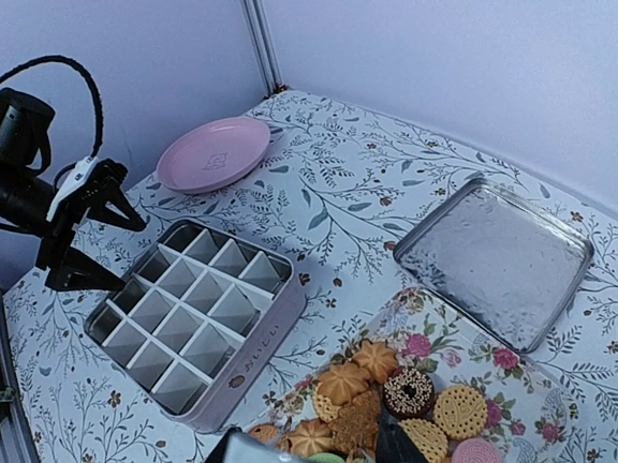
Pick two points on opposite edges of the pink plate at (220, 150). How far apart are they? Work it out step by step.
Real span ≈ 19.5 cm
Edge pixels: (161, 181), (268, 128)
Apparent span = sqrt((268 - 161)^2 + (181 - 128)^2) = 119 px
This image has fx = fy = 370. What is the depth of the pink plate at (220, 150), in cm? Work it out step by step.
Distance from the camera = focal length * real span / apparent span = 370 * 19.5 / 119 = 60.6 cm
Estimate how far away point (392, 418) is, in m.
0.276
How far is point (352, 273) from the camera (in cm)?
39.2
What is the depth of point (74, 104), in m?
0.507
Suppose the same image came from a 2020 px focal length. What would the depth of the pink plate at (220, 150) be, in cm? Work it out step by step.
Distance from the camera = focal length * real span / apparent span = 2020 * 19.5 / 119 = 331.0 cm
